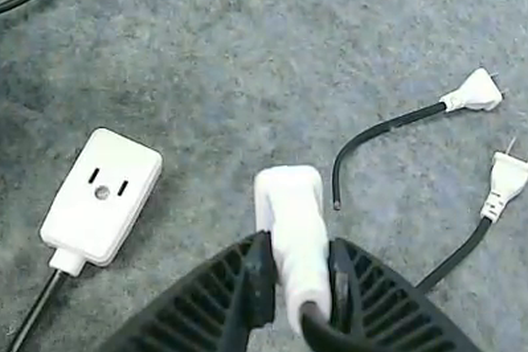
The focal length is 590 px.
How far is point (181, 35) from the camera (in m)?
0.302
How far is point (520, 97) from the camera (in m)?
0.374
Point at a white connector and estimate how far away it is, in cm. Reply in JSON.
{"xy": [286, 191], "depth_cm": 13.9}
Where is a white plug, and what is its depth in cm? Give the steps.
Position in the image: (101, 197)
Edges: (61, 270), (133, 140)
Size in pixels = sqrt((133 - 61)**2 + (270 - 140)**2) = 149 px
Real size ~ 5.6 cm
Depth = focal length * real size / size in pixels = 590 * 5.6 / 149 = 22.2 cm
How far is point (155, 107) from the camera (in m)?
0.279
